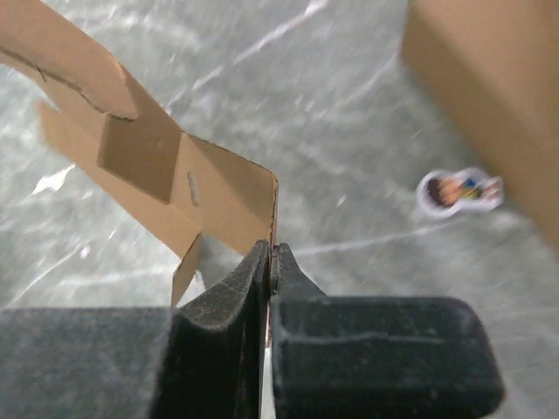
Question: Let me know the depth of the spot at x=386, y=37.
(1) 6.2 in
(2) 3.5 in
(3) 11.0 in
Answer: (3)

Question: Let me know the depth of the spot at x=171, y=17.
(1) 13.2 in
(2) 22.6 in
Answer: (1)

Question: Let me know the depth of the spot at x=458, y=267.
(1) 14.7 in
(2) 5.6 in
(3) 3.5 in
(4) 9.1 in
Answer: (4)

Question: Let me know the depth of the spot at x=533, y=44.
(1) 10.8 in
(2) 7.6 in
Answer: (2)

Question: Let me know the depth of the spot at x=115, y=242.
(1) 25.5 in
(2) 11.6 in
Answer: (2)

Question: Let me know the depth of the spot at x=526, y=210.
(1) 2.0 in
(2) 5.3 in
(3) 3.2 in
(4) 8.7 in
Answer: (4)

